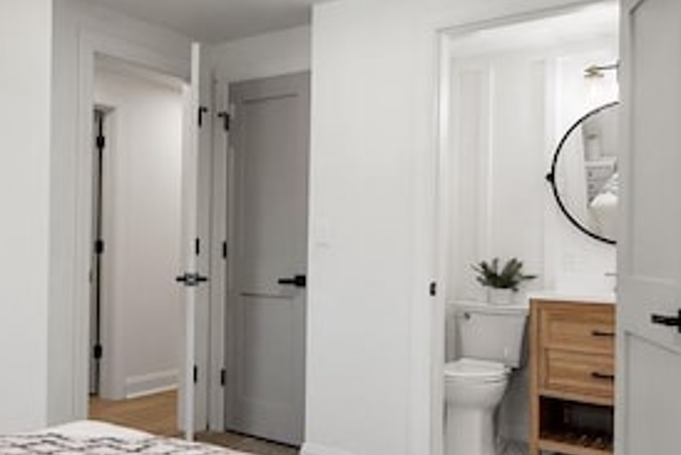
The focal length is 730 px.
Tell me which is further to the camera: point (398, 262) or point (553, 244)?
point (553, 244)

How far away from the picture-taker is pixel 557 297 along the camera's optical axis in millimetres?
3864

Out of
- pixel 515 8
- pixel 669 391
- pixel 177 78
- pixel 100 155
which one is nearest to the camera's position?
pixel 669 391

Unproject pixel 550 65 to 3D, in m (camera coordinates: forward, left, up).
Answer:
(4.35, -1.17, 0.92)

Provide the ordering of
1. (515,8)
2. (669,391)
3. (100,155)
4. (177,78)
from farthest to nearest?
1. (100,155)
2. (177,78)
3. (515,8)
4. (669,391)

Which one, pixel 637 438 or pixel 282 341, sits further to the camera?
pixel 282 341

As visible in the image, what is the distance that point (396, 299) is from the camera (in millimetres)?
3372

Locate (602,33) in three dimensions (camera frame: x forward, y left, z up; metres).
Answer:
(4.20, -1.40, 1.06)

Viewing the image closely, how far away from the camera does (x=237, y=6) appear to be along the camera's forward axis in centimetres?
364

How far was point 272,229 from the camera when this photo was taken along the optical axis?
4209 mm

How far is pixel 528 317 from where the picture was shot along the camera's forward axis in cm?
408

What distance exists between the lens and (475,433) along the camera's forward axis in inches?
153

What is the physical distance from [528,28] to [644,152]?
68.3 inches

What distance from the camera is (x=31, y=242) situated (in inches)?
106

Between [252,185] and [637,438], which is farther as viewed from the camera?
[252,185]

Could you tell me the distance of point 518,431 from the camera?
14.1 ft

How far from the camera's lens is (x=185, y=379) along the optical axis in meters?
3.55

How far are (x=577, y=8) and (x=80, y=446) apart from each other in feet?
8.03

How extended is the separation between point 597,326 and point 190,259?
1997mm

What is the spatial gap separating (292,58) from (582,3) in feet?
5.33

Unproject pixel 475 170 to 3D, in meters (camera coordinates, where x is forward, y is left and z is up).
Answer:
(4.56, -0.79, 0.35)

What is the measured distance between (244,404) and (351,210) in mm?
1496

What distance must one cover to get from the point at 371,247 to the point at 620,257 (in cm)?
110
